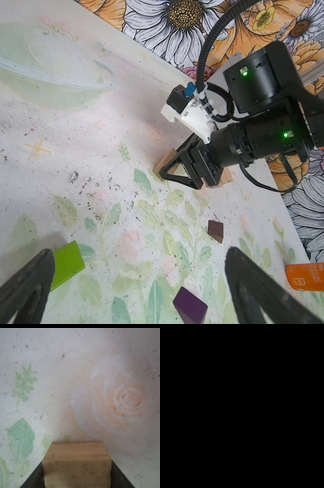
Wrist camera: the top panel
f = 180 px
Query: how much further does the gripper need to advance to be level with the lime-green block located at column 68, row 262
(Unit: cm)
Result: 6.4 cm
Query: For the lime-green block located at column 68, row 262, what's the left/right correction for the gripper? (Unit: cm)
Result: left: 7.5 cm
